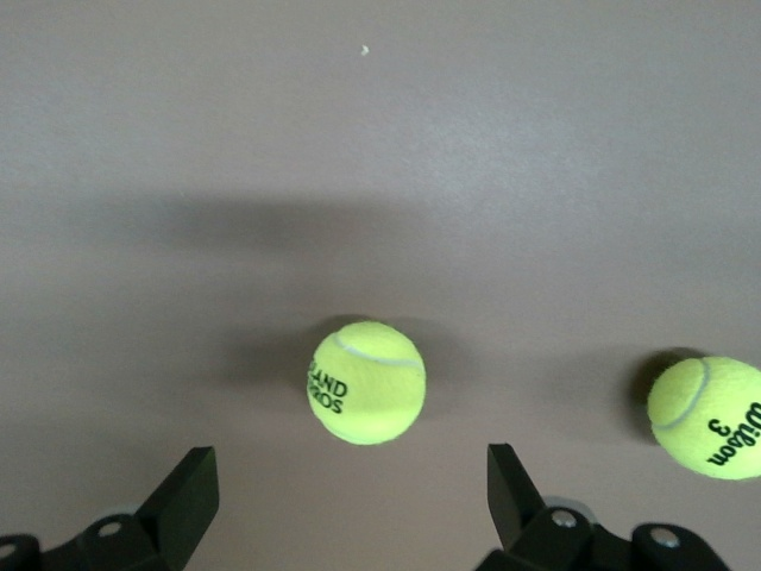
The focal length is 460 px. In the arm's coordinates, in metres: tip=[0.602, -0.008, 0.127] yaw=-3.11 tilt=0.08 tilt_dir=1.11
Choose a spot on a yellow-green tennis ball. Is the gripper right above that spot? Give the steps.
Yellow-green tennis ball: at (366, 382)
Spot straight below the gripper: (365, 379)
Offset right in the image ≈ 0.001 m
Offset up in the image ≈ -0.002 m
Image right, in the arm's axes = (cos(yaw), sin(yaw)) = (cos(-3.11), sin(-3.11)) = (-1.000, -0.032)
Image up, in the arm's axes = (-sin(yaw), cos(yaw)) = (0.032, -1.000)
Move = offset right × image right + offset up × image up = 0.001 × (-1.000, -0.032) + (-0.002) × (0.032, -1.000) = (-0.001, 0.002) m
Target = tip + move = (0.602, -0.008) + (-0.001, 0.002) = (0.601, -0.006) m
Length of the move = √((-0.001)² + 0.002²) = 0.002 m
Lined up (within 0.02 m)? 0.002 < 0.02, so yes
